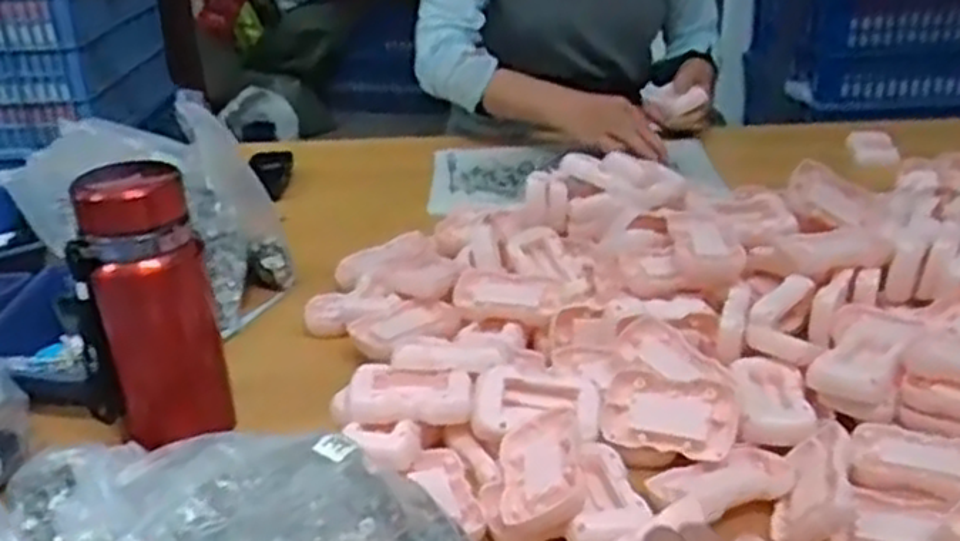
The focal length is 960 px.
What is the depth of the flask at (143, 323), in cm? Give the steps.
Edge pixels: (122, 162), (179, 440)
True size ≈ 20.3 cm
Apparent size = √((179 − 122)² + (440 − 162)²) = 284 px
Depth = focal length × true size / apparent size = 960 × 20.3 / 284 = 68.6 cm
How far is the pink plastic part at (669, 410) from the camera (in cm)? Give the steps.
Edge pixels: (600, 411), (739, 419)
True size ≈ 9.4 cm
Apparent size = √((739 − 600)² + (419 − 411)²) = 139 px
Depth = focal length × true size / apparent size = 960 × 9.4 / 139 = 64.9 cm
